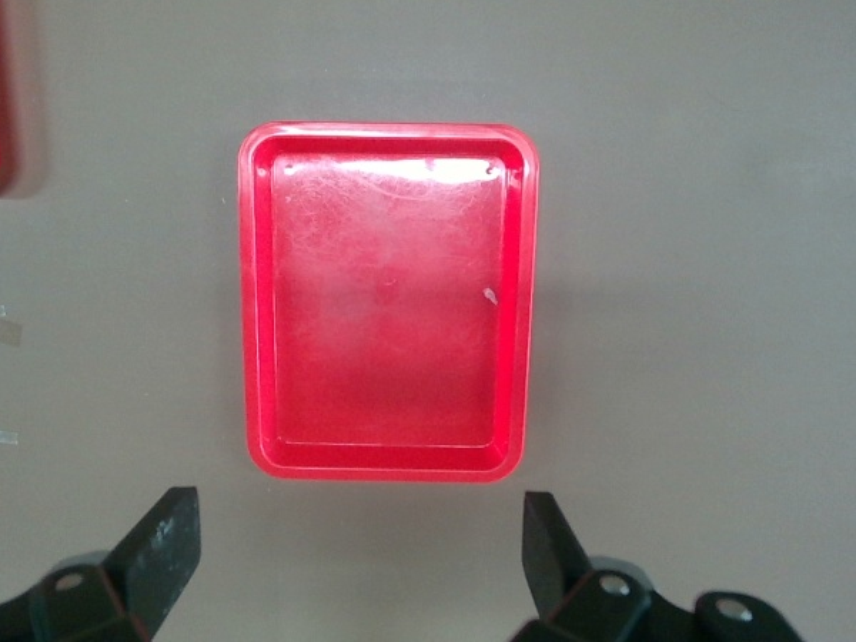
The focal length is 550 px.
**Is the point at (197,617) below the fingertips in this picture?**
Yes.

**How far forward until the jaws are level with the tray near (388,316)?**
37.3 centimetres ahead.

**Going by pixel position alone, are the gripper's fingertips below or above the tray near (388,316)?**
The gripper's fingertips appear below the tray near (388,316) in the image.

